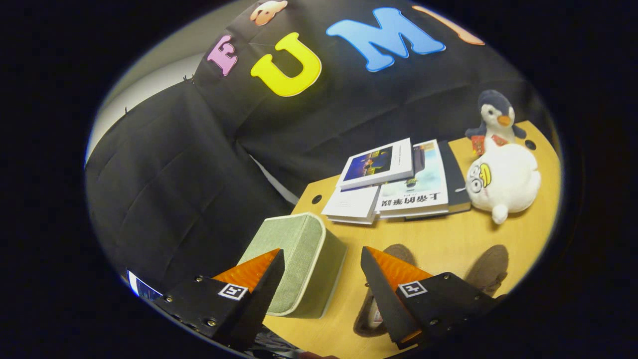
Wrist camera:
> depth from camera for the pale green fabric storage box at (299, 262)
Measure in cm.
27.8 cm
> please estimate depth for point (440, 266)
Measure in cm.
21.9 cm
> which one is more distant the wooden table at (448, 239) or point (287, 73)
point (287, 73)
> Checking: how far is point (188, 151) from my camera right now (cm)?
74.3 cm
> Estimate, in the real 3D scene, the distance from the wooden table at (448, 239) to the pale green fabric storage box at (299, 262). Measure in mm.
313 mm
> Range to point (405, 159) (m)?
0.394 m
